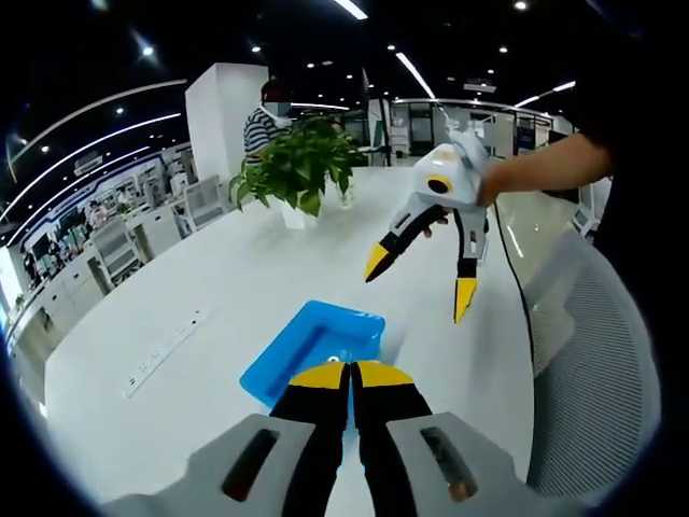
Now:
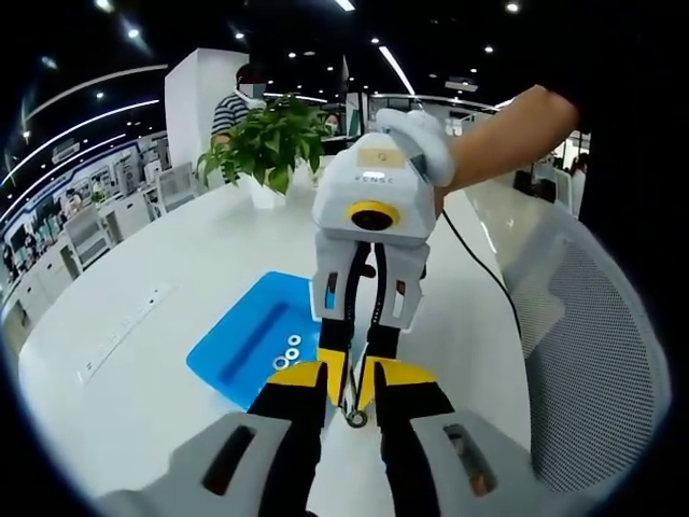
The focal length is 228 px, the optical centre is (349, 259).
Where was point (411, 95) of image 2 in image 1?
[432, 99]
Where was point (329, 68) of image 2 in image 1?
[349, 76]
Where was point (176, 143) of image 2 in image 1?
[201, 156]
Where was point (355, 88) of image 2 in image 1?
[376, 95]
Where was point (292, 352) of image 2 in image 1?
hidden
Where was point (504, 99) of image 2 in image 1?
[523, 98]
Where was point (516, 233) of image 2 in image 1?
[541, 240]
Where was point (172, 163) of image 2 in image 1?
[198, 175]
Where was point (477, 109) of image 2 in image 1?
[497, 109]
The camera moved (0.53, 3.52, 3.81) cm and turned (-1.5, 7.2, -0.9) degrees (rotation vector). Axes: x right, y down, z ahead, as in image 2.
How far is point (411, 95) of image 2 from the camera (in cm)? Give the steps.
In image 1: (432, 99)
Lens distortion: too large to triangulate
Depth ≈ 472.7 cm
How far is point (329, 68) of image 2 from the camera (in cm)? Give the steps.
In image 1: (349, 76)
Lens distortion: too large to triangulate
Depth ≈ 362.9 cm
